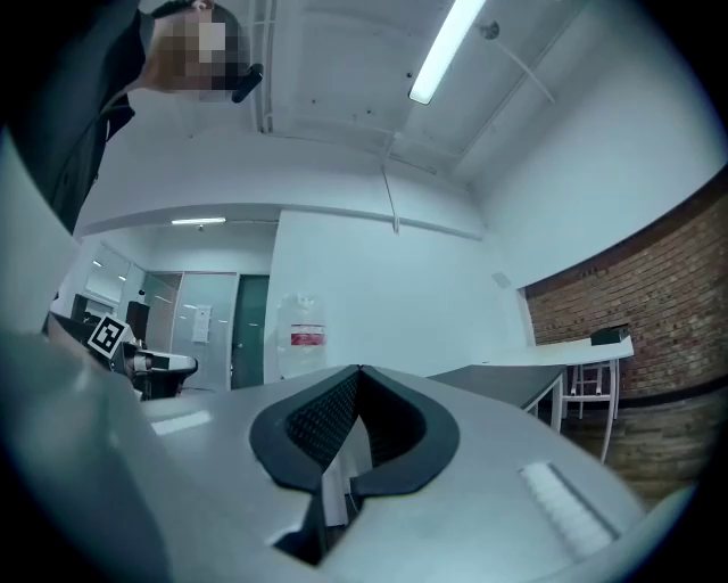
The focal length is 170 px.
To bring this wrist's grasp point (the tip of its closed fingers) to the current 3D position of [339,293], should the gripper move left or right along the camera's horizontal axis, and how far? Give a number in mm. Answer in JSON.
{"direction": "left", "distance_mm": 163}

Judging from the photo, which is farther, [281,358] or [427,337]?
[427,337]

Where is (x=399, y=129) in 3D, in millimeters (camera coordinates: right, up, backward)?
(356, 1610, -1386)

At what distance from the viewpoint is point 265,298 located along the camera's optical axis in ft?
8.70

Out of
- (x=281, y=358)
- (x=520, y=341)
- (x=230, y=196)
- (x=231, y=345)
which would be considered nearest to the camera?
(x=281, y=358)

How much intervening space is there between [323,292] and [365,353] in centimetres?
48.3

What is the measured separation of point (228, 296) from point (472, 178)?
4.11 metres

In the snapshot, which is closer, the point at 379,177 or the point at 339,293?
the point at 339,293

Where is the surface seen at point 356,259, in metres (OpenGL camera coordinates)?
(-0.062, 0.198, -1.246)

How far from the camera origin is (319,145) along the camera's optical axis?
4.921 feet

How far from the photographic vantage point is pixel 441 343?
1.22 metres

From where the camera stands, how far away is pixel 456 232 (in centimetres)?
163.7

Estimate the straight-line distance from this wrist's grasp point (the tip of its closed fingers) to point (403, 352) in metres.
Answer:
1.13

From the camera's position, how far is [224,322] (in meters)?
2.28

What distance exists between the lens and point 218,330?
2215 millimetres

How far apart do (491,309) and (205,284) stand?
4.10 meters

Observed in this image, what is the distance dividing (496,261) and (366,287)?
1542 millimetres

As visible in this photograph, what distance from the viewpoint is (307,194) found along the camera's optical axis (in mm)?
1259

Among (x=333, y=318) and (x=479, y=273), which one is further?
(x=479, y=273)

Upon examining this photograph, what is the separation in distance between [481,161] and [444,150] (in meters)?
0.55

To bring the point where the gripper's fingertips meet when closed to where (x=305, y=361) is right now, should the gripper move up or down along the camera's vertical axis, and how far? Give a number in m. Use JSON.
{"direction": "down", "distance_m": 0.281}

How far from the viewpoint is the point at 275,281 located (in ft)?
3.40

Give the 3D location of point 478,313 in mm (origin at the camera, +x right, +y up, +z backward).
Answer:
(1041, -255, -1409)

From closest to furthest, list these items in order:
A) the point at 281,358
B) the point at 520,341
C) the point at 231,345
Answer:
the point at 281,358, the point at 520,341, the point at 231,345

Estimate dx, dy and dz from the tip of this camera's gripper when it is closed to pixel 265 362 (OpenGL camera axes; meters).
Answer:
(-0.564, -0.387, -0.754)

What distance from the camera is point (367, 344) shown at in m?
1.08

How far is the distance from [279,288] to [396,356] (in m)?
0.89
